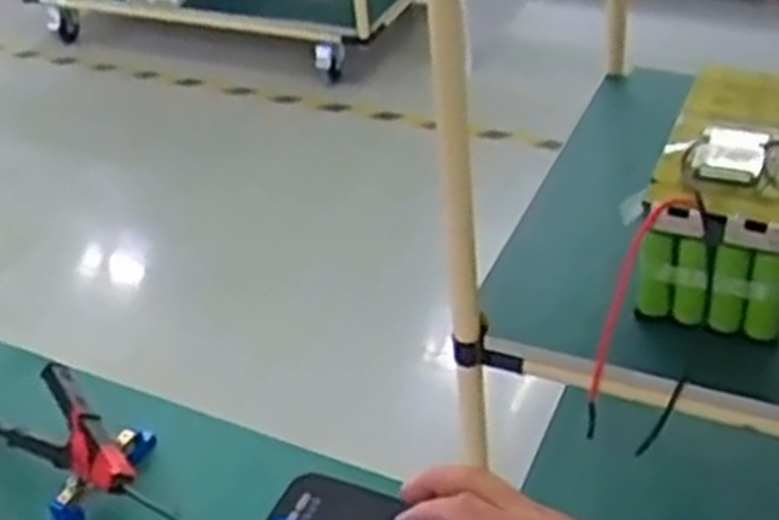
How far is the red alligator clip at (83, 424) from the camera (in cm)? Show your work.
Edge pixels: (50, 362), (117, 492)
Actual size ~ 9.4 cm
Apparent size = sqrt((117 - 50)**2 + (492 - 362)**2) = 146 px
Focal length ~ 1040 px
Depth = focal length * actual size / apparent size = 1040 * 9.4 / 146 = 67.0 cm
